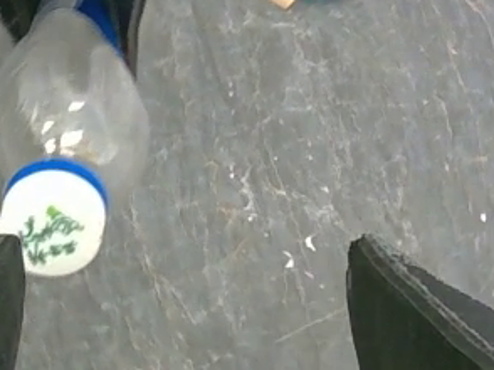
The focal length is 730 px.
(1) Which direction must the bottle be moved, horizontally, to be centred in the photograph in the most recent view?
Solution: Right
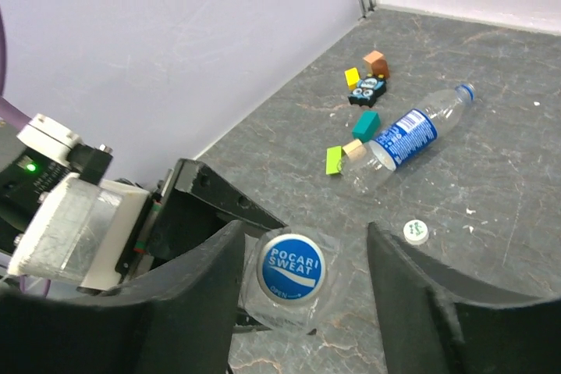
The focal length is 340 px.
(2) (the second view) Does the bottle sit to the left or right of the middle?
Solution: Right
